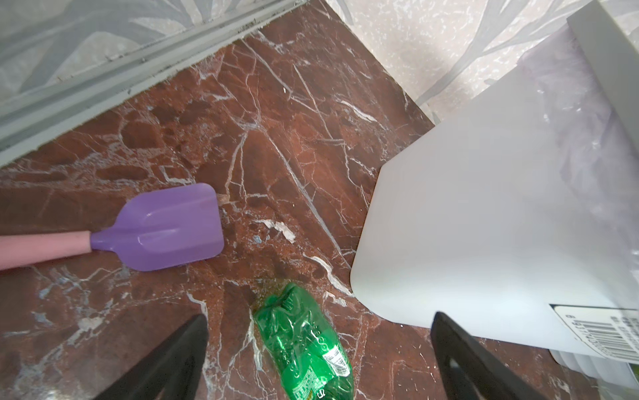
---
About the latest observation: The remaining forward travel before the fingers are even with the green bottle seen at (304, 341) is 0.074 m.
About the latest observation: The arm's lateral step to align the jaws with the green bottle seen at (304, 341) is 0.011 m left.
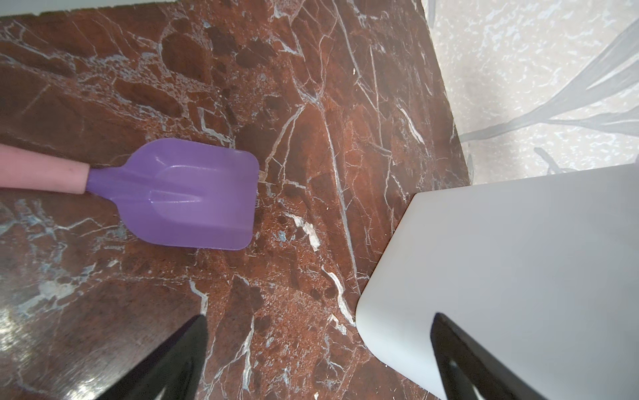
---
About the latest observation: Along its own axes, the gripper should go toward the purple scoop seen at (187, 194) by 0.095 m left and 0.016 m up.
